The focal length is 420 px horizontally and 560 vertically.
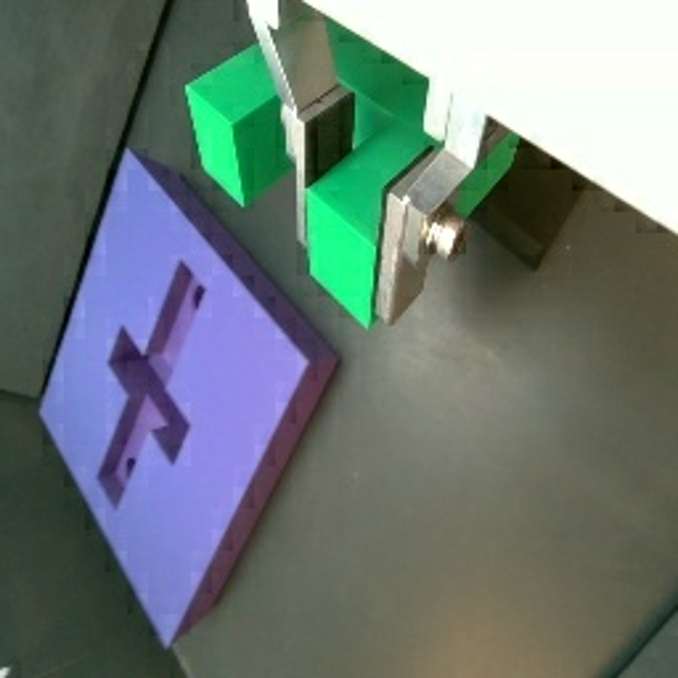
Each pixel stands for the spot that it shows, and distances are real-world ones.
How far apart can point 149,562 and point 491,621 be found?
0.904 ft

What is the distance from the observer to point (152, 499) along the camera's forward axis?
1.157ft

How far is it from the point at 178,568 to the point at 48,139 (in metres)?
0.346

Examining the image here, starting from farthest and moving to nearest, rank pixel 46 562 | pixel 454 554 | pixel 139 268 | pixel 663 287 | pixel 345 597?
pixel 46 562
pixel 139 268
pixel 345 597
pixel 454 554
pixel 663 287

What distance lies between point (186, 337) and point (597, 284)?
292 millimetres

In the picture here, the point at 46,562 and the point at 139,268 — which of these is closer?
the point at 139,268

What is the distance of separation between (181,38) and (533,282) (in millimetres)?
368

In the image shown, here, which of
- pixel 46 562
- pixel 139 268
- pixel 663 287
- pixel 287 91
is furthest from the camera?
pixel 46 562

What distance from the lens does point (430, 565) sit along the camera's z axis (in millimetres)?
300

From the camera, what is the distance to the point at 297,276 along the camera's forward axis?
13.73 inches

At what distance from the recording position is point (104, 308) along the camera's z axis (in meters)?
0.378

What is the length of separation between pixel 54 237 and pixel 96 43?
16.1 centimetres

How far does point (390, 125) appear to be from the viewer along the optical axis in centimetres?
16.3

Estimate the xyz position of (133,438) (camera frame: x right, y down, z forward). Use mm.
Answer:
(-187, 69, 392)

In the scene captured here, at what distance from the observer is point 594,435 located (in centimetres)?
25.4

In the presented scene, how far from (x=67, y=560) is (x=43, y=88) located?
0.359 m

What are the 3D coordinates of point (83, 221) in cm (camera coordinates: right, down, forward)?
(-27.4, -10.0, 45.5)

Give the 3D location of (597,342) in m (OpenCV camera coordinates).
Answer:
(0.164, 0.000, 0.254)

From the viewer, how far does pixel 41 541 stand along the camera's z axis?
428 millimetres

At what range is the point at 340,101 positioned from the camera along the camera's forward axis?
0.140 metres

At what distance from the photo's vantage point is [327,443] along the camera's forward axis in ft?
1.107

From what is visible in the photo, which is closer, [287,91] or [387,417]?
[287,91]

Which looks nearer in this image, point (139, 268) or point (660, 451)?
point (660, 451)
